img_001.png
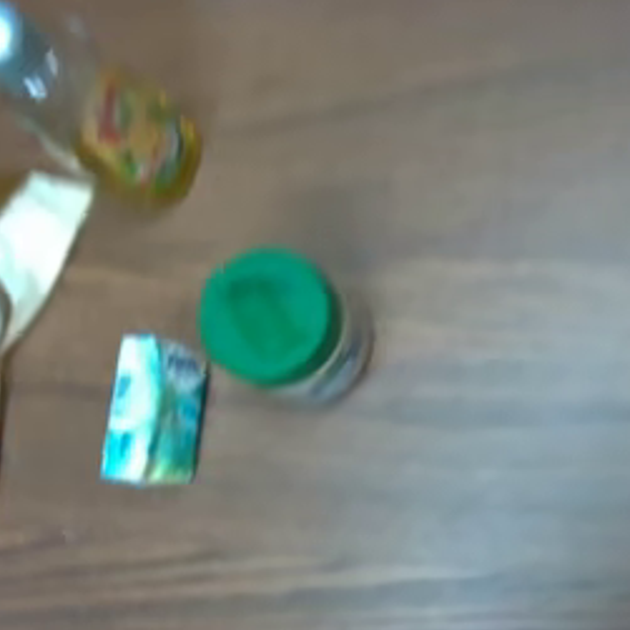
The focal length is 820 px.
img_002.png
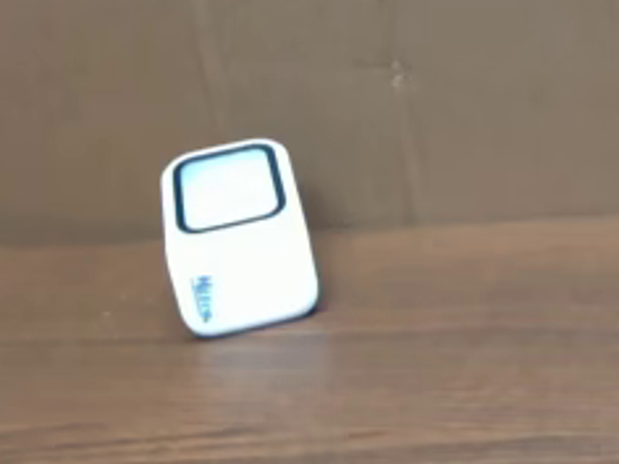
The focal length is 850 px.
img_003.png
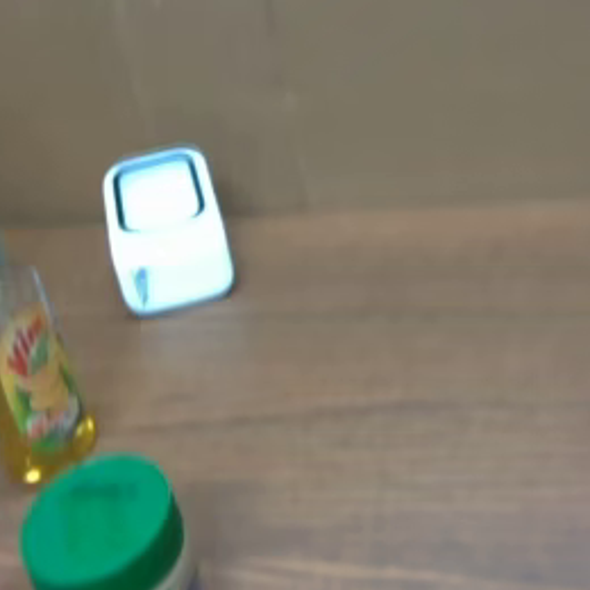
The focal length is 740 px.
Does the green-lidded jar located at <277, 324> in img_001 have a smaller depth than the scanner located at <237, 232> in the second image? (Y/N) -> Y
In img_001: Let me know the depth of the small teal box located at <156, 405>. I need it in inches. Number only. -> 16.8
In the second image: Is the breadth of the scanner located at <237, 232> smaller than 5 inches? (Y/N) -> Y
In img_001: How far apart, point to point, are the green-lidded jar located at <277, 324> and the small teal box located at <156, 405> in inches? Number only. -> 3.6
